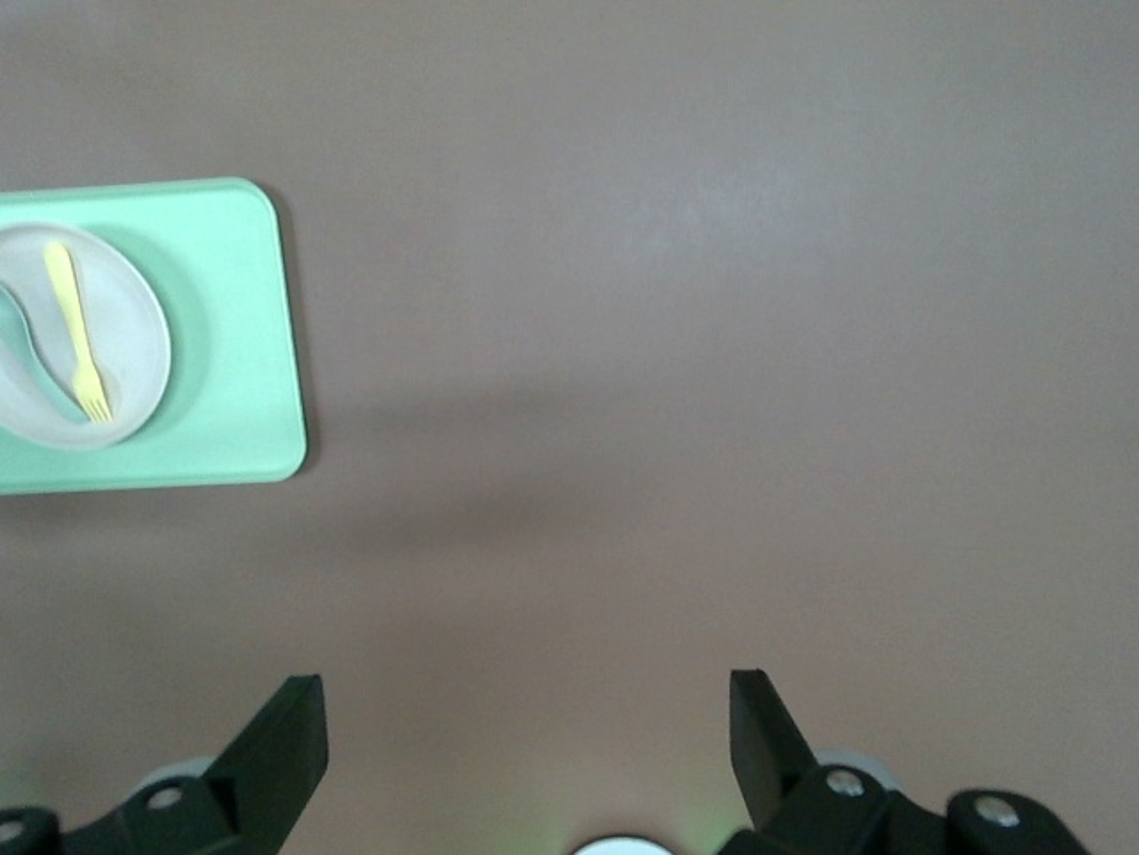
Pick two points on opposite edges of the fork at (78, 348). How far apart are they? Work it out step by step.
True span ≈ 15.9 cm
Endpoints: (52, 243), (97, 421)
Span in the image = sqrt((97 - 52)^2 + (421 - 243)^2) = 184 px
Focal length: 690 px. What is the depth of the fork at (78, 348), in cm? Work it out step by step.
Distance = focal length * true span / span in the image = 690 * 15.9 / 184 = 59.6 cm
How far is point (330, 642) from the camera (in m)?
0.676
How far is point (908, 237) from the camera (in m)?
0.571
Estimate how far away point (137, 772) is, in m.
0.720
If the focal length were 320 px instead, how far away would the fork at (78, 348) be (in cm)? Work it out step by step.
Distance = focal length * true span / span in the image = 320 * 15.9 / 184 = 27.7 cm
